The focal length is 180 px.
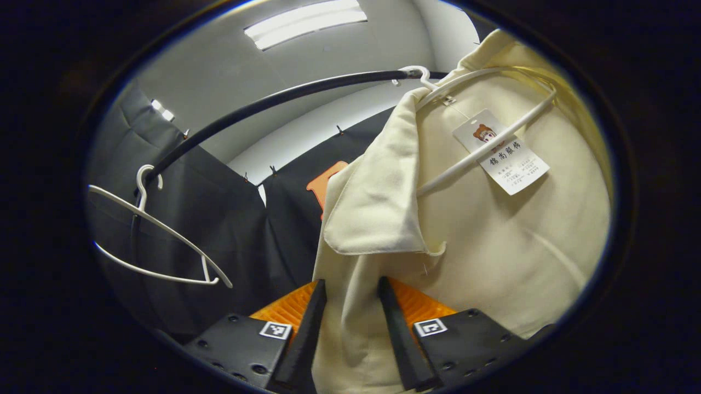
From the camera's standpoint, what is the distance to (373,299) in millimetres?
128

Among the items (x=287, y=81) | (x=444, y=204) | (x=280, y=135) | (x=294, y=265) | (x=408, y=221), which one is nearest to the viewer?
(x=408, y=221)

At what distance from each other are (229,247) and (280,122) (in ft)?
5.596

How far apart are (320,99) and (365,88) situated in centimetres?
56.4

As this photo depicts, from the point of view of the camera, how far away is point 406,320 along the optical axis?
0.074 metres

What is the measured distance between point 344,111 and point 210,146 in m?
1.599

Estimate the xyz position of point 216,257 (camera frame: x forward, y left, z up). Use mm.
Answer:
(500, 520, -253)

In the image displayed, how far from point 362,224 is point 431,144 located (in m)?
0.114

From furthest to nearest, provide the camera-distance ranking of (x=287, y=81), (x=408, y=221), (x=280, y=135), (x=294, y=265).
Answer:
(x=280, y=135) > (x=287, y=81) > (x=294, y=265) > (x=408, y=221)

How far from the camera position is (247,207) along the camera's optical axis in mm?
867

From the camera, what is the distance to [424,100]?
0.511ft

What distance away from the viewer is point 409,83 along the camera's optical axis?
146.8cm

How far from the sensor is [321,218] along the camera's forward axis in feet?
2.950

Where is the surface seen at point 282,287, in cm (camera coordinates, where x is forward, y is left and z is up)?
(71.4, 32.9, -48.5)

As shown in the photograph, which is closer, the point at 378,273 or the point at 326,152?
the point at 378,273

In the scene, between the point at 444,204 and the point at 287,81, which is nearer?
the point at 444,204

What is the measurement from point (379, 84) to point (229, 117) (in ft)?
6.849

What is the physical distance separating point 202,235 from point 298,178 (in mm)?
688

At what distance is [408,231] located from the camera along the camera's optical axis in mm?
106

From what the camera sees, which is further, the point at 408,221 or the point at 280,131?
the point at 280,131

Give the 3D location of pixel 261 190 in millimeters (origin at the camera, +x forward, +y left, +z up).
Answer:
(1130, 628, 77)

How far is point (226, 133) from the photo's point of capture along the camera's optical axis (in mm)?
1463

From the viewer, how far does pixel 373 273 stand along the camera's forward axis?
0.132m
